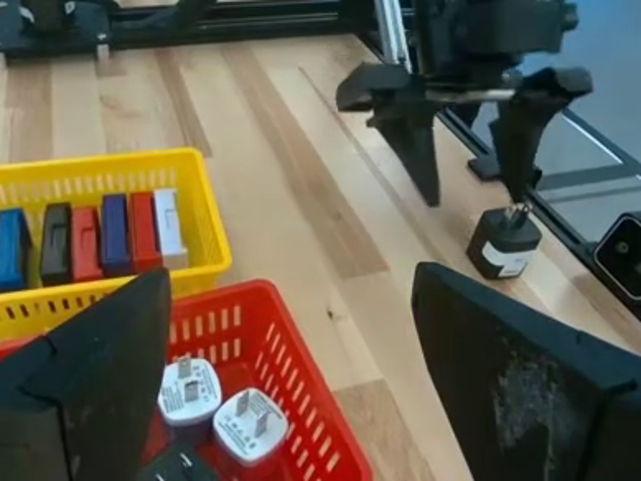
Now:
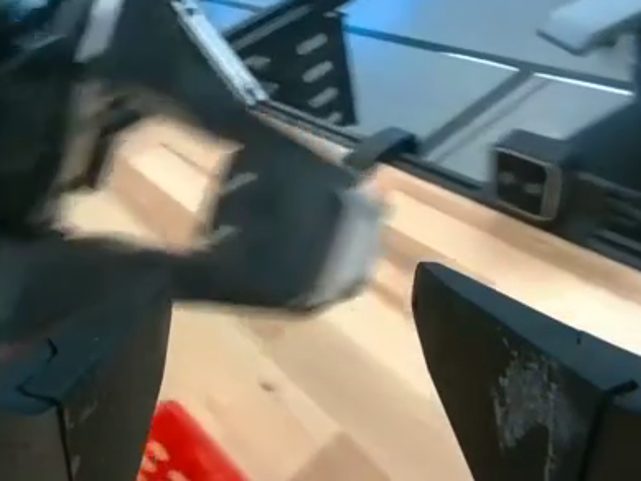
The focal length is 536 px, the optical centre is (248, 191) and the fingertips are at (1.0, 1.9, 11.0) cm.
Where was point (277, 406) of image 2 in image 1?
[334, 331]
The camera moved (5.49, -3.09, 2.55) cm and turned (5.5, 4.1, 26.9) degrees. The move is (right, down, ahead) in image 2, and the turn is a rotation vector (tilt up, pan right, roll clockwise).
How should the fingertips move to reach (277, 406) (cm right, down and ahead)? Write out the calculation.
Same point in image 1: (334, 331)
Lens distortion: small
Without the rotation = (334, 331) rotated by (-5.5, -4.1, -26.9) degrees = (365, 337)
Shift in x = 365 − 277 = 88 px
Pixels from centre = 365 − 248 = 117 px
Depth = (focal length × move right − pixels from centre × move ahead) ÷ shift = (536 × 5.49 − 117 × 2.55) ÷ 88 = (2942.64 − 298.35) ÷ 88 = 2644.29 ÷ 88 = 30.0 cm
Right of the camera = (x − centre x) × depth ÷ focal length = (277 − 248) × 30.0 ÷ 536 = 1.6 cm
Down from the camera = (y − centre y) × depth ÷ focal length = (406 − 191) × 30.0 ÷ 536 = 12.0 cm
From the fingertips = (right, down, depth) − fingertips = (1.6, 12.0, 30.0) − (1.0, 1.9, 11.0) = (0.6, 10.1, 19.0) cm
Between the fingers? no
